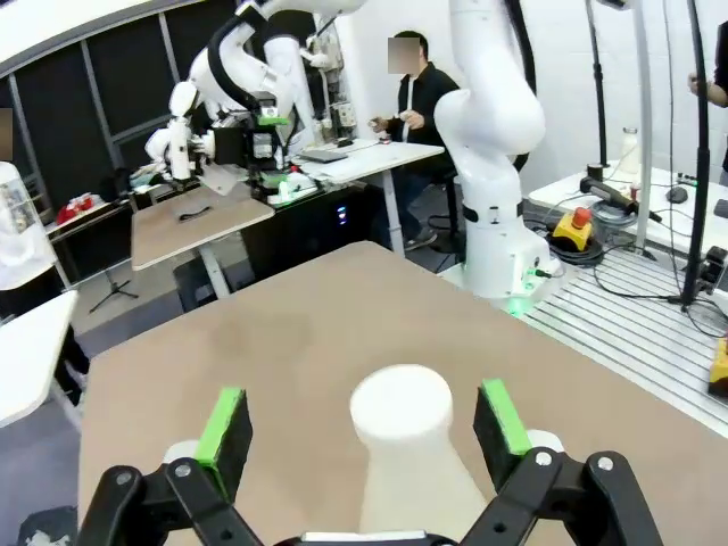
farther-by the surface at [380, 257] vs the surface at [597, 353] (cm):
15.4
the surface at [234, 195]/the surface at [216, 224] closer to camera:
surface at [216, 224]
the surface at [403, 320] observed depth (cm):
55.7
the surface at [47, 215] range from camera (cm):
312.8
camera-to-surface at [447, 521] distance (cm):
20.4
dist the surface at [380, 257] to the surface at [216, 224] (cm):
108.9
